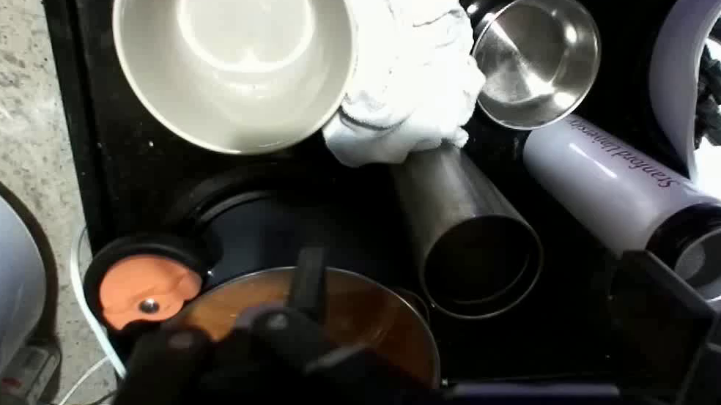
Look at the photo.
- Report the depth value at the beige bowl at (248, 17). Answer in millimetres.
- ~415 millimetres
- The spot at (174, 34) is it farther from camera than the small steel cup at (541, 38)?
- No
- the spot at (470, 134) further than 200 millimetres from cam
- Yes
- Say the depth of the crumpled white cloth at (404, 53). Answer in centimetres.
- ~42.9 centimetres
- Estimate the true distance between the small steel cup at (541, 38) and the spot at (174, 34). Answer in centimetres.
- ~30.6 centimetres
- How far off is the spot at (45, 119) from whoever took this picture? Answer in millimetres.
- ~497 millimetres
